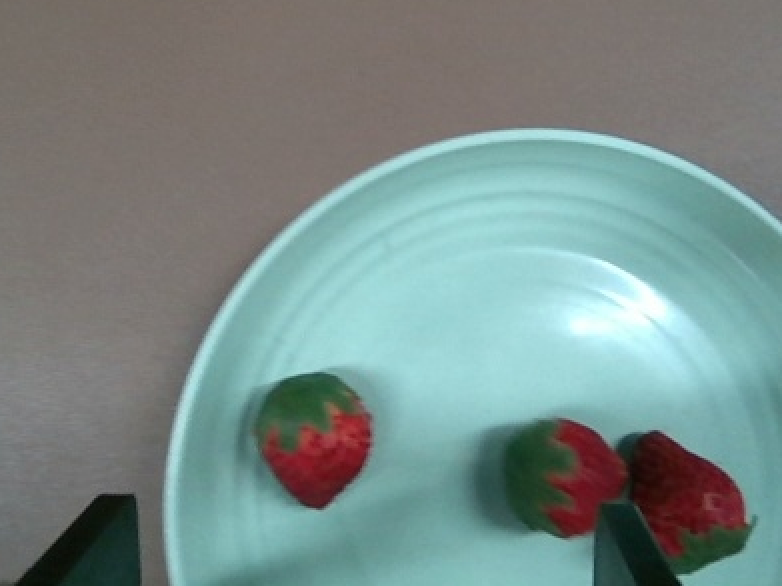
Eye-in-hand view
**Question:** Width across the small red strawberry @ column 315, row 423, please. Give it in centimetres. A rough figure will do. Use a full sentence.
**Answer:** The small red strawberry @ column 315, row 423 is roughly 3 centimetres across.

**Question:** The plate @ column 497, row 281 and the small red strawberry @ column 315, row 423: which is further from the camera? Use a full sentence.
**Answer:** Of the pair the plate @ column 497, row 281 and the small red strawberry @ column 315, row 423, the one farther out is the plate.

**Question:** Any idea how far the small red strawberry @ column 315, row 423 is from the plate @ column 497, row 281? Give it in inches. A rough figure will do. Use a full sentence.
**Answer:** Measured in 3D, the distance from the small red strawberry @ column 315, row 423 to the plate @ column 497, row 281 is 3 inches.

